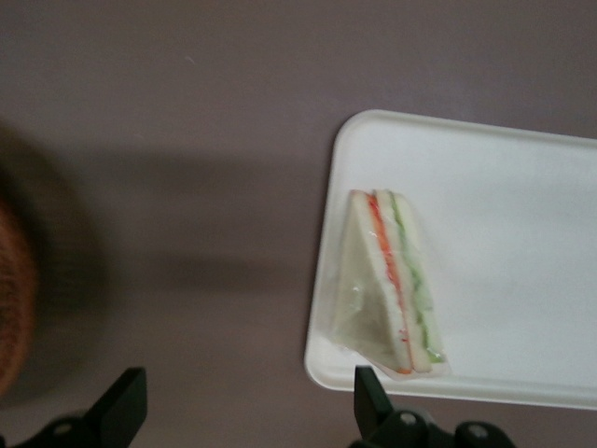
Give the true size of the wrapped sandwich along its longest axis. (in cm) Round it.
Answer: 15
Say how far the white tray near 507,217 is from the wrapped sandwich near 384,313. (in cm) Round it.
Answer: 16
